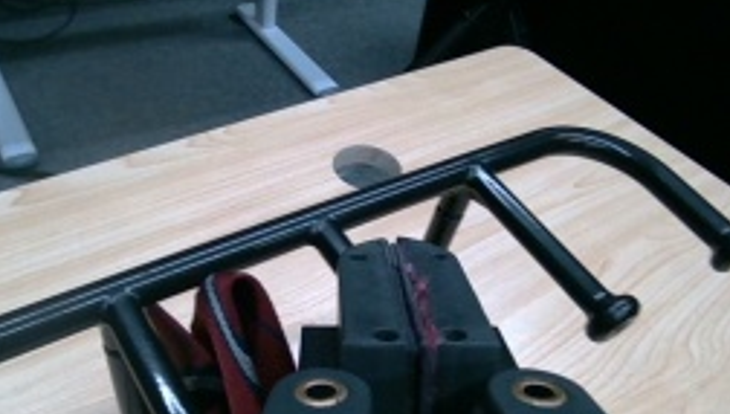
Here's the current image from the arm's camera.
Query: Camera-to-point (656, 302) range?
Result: 40.0 cm
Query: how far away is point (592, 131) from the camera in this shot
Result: 17.4 cm
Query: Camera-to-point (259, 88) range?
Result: 163.1 cm
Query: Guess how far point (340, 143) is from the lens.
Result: 46.6 cm
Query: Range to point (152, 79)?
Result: 158.1 cm
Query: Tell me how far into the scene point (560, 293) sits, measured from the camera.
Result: 39.2 cm
